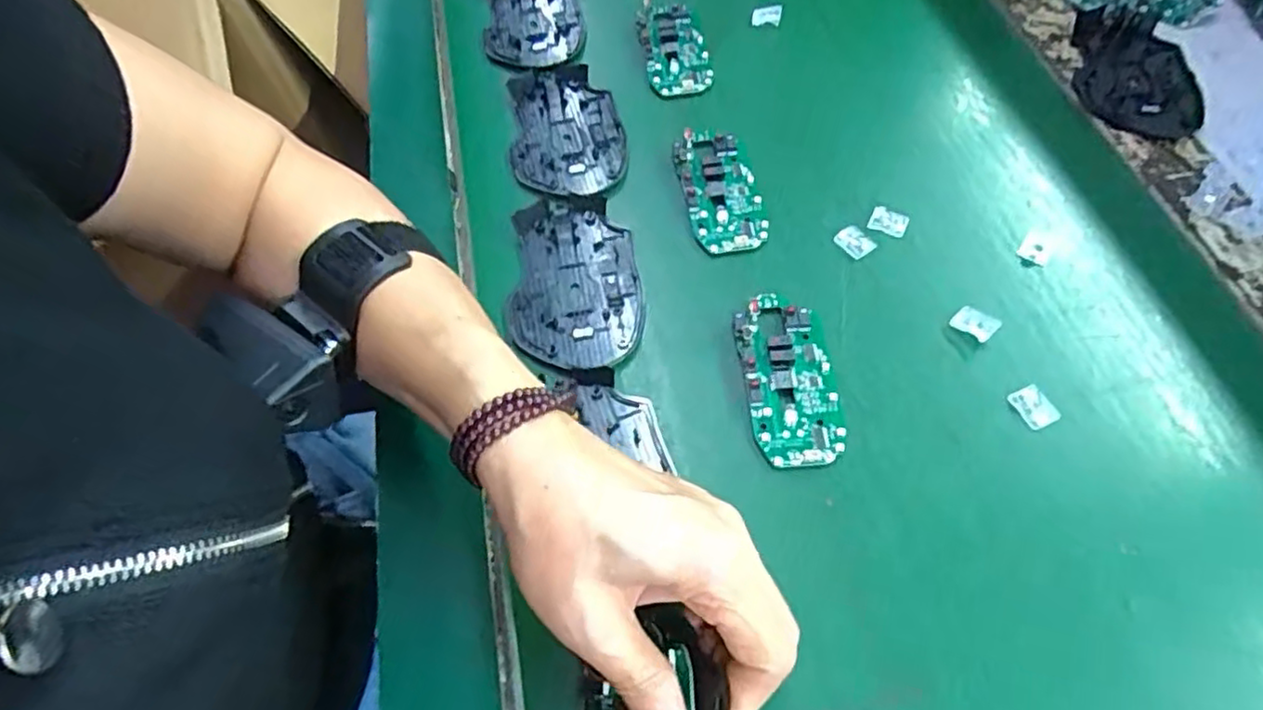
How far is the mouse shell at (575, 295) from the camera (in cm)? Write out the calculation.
Edge pixels: (566, 201), (566, 371)
Actual size ≈ 9.6 cm
Apparent size = 371 − 201 = 170 px
Focal length ≈ 670 px
Depth = focal length × actual size / apparent size = 670 × 9.6 / 170 = 37.8 cm
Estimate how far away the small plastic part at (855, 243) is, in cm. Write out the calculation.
Edge pixels: (840, 230), (868, 254)
Actual size ≈ 2.2 cm
Apparent size = √((868 − 840)² + (254 − 230)²) = 37 px
Depth = focal length × actual size / apparent size = 670 × 2.2 / 37 = 39.8 cm
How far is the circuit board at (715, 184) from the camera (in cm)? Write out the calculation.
Edge pixels: (703, 131), (738, 253)
Actual size ≈ 7.8 cm
Apparent size = √((738 − 703)² + (253 − 131)²) = 127 px
Depth = focal length × actual size / apparent size = 670 × 7.8 / 127 = 41.1 cm
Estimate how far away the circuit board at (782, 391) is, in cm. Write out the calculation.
Edge pixels: (771, 293), (807, 468)
Actual size ≈ 9.2 cm
Apparent size = √((807 − 771)² + (468 − 293)²) = 179 px
Depth = focal length × actual size / apparent size = 670 × 9.2 / 179 = 34.4 cm
